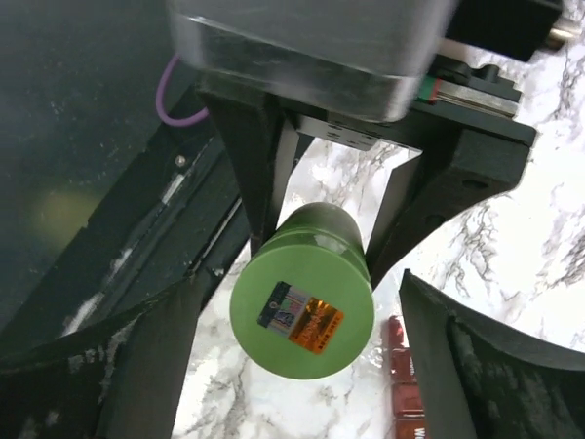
Range to the green bottle?
Its depth is about 130 mm.
how far is the green bottle off the gripper centerline, left or right?
2 mm to the right.
